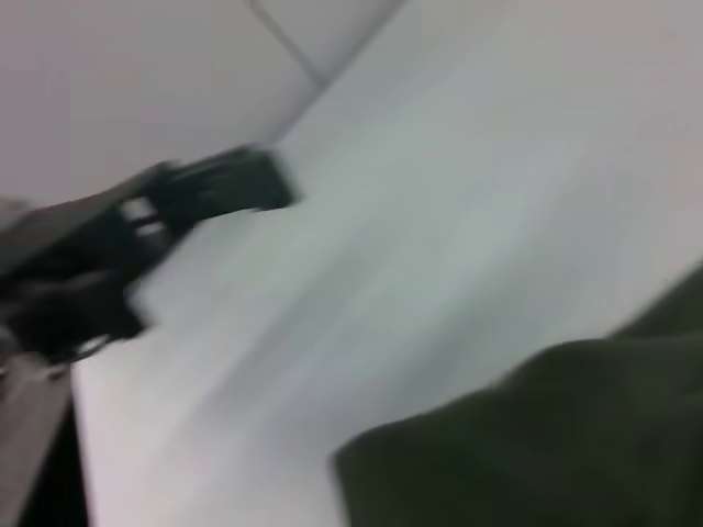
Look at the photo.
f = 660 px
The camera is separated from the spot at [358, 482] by 24.5 cm.
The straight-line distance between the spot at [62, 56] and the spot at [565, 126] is 49.5 cm.
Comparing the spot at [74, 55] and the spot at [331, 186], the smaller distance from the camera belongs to the spot at [331, 186].
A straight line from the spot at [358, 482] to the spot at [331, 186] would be 34.9 cm long.
